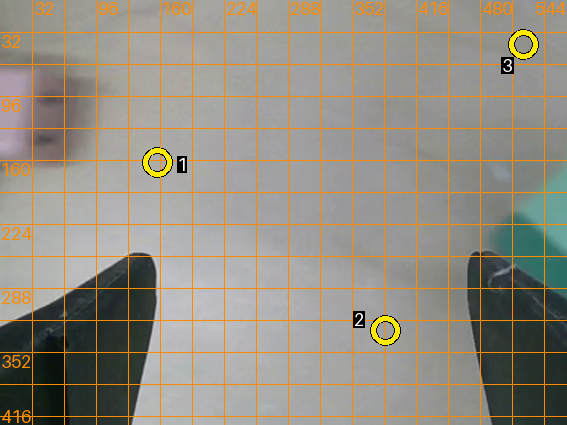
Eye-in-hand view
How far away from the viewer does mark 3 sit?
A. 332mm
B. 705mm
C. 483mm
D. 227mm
D
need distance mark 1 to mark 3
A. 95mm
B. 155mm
B
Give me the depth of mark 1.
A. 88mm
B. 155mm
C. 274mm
C
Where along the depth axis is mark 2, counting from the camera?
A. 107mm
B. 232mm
B
